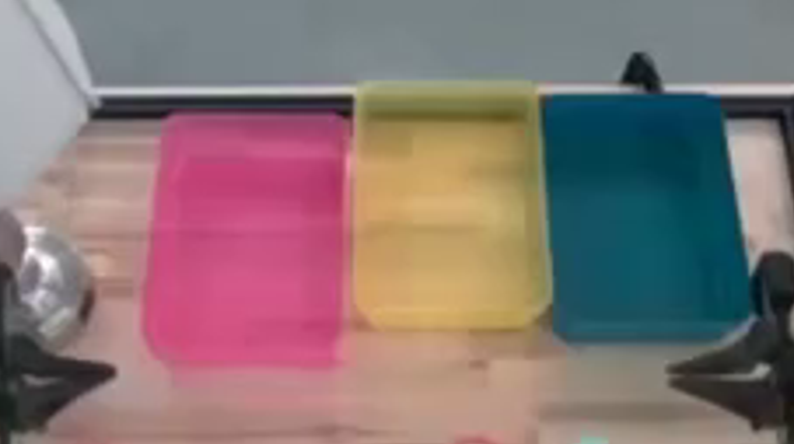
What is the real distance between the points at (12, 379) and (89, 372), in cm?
6.1
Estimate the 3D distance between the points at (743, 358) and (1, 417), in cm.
56.9
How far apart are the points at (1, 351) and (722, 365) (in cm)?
56.0
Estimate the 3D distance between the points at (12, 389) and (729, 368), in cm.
56.4
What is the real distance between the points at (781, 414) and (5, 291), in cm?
60.0
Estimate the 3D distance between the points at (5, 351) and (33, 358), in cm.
3.2
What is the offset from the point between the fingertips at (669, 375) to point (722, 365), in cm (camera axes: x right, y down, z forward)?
3.9, -0.9, -0.6
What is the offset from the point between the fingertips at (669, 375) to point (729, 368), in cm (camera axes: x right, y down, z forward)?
4.8, -0.5, 0.4
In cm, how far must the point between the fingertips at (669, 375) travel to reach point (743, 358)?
5.6
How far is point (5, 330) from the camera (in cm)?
88.8
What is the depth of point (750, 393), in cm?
83.6
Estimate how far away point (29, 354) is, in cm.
86.6
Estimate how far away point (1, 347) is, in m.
0.87
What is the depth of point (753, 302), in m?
0.91
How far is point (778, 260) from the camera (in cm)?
86.1
